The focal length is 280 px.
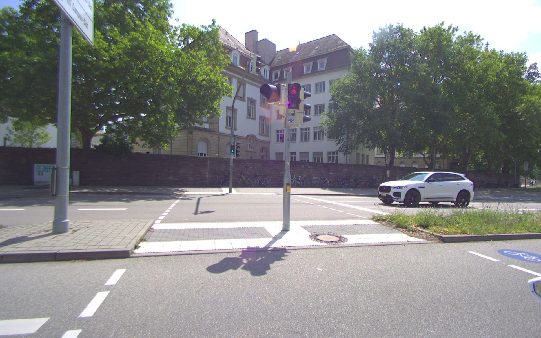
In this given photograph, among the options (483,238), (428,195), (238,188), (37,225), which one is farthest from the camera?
(238,188)

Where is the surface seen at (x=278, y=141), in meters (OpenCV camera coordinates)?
(0.96, -4.55, 44.05)

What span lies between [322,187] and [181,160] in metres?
11.6

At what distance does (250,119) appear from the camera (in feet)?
138

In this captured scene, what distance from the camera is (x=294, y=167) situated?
984 inches

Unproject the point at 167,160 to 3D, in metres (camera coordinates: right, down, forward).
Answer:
(-7.88, -0.75, 20.77)

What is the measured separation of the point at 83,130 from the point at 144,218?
60.9ft

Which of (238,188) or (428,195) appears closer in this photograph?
(428,195)

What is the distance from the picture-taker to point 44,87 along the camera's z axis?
13.4 meters

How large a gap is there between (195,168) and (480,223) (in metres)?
18.6

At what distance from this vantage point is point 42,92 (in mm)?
13461

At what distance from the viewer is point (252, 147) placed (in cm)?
4260

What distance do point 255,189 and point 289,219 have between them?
40.5ft

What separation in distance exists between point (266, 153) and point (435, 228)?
3961 cm

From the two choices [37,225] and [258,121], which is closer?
[37,225]

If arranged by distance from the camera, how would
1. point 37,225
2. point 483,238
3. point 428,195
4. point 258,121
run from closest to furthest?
point 37,225
point 483,238
point 428,195
point 258,121

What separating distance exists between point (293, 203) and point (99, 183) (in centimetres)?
1491

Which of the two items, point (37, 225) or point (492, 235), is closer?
point (37, 225)

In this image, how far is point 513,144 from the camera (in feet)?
113

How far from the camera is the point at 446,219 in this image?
23.5 ft

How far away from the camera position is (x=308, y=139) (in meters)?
40.7

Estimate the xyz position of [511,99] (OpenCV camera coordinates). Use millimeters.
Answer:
(23372, -6773, 27176)

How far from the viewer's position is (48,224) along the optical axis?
18.4 feet
